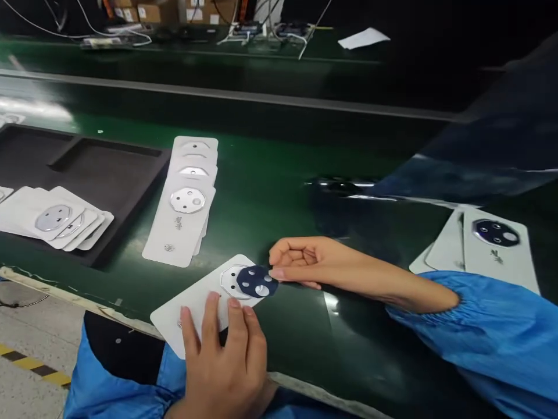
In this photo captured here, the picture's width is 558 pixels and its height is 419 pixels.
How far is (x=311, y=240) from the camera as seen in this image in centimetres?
27.7

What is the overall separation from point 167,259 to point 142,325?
0.110 meters

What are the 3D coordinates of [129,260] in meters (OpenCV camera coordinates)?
(-0.208, 0.102, 0.213)

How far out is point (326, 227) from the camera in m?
0.360

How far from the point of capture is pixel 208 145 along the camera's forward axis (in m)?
0.293

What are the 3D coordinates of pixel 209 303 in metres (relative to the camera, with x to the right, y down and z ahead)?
(-0.080, 0.158, 0.220)

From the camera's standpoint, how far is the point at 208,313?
210 mm

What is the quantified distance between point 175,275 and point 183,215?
116 millimetres

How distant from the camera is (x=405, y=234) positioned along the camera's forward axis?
0.397 metres

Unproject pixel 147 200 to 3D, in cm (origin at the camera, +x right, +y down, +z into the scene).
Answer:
(-20.4, -2.1, 25.5)

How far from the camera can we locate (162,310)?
0.649 ft

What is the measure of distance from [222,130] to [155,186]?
28.6 cm

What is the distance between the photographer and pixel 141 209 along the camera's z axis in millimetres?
245

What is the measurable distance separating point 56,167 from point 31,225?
180 millimetres

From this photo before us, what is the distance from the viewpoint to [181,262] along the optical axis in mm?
238

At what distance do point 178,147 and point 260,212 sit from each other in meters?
0.201

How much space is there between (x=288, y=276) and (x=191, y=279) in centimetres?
12.5

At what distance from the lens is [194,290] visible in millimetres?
228
